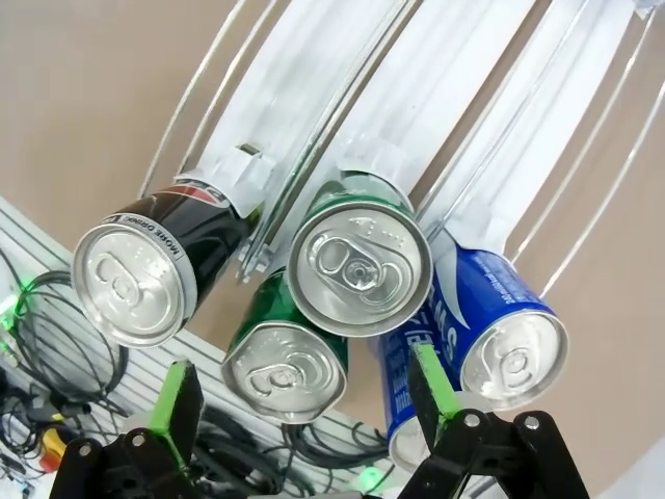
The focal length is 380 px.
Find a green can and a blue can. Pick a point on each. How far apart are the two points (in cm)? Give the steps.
Green can: pixel (358, 265), depth ~ 12.7 cm
Blue can: pixel (504, 340), depth ~ 13.7 cm
Gap across the image ~ 6.7 cm
Depth gap = 13.7 - 12.7 = 1.0 cm
Distance = sqrt(gap across the image**2 + depth gap**2) = sqrt(6.7**2 + 1.0**2) = 6.8 cm
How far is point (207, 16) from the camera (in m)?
0.218
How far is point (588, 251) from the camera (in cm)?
26.8
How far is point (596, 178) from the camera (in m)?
0.247
